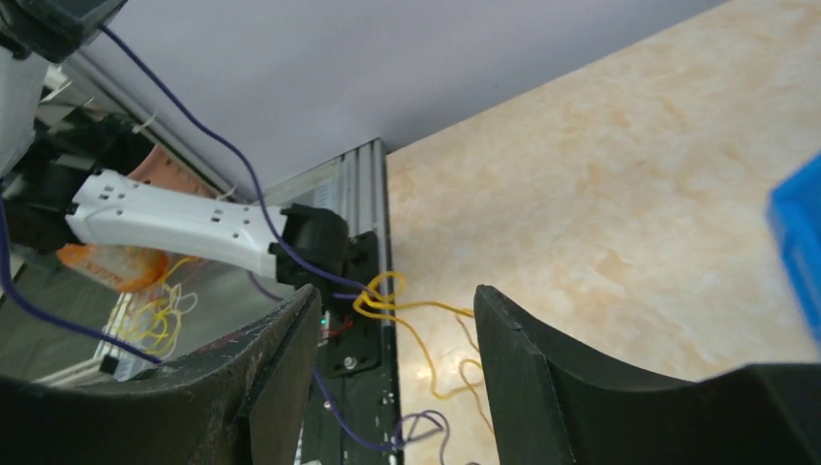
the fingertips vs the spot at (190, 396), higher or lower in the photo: higher
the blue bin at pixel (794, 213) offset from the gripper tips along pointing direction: 134 millimeters
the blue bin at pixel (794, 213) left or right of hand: right
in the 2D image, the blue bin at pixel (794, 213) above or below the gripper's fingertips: above
